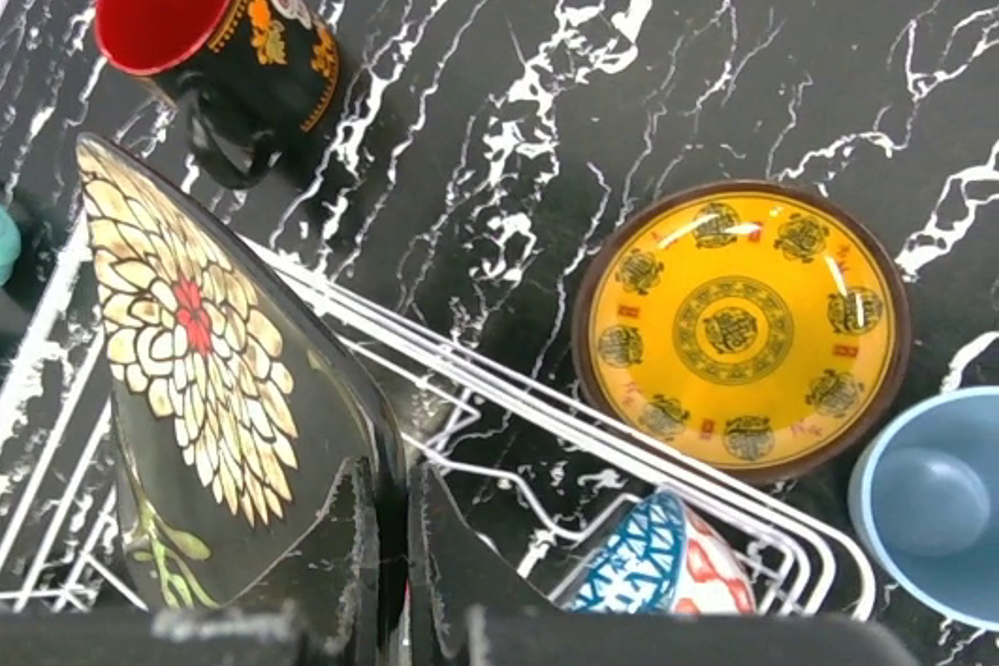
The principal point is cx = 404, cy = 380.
- Where would the mug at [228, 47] be in the camera's coordinate system (x right, y down, z forward)? Give x, y, z in mm.
= -97, -183, 403
